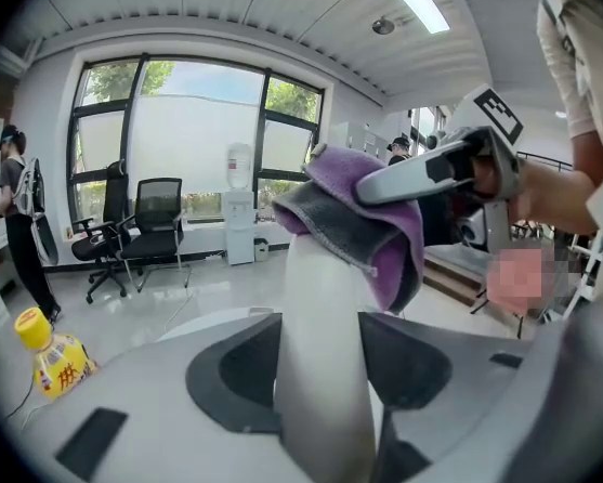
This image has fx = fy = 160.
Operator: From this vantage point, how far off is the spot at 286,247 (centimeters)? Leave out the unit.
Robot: 248.4
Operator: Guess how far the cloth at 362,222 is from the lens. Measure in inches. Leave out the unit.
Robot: 5.3
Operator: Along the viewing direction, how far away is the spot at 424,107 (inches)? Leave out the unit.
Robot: 132.3
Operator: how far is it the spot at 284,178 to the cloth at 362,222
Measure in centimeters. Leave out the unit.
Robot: 247.2
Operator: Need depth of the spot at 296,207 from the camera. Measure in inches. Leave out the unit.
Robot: 5.3
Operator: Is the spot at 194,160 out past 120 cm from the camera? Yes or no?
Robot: Yes
